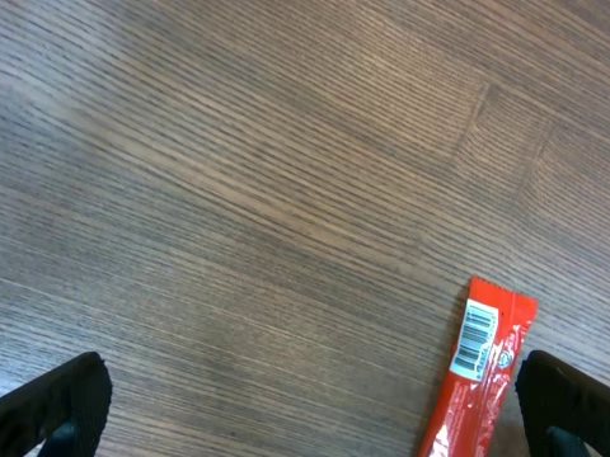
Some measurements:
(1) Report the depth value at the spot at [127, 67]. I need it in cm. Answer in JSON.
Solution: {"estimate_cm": 15.4}
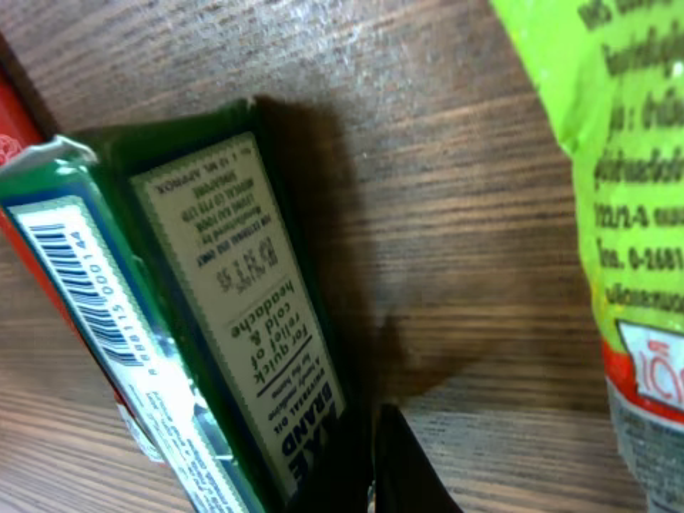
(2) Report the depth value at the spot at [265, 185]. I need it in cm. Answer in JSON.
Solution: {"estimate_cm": 7.6}
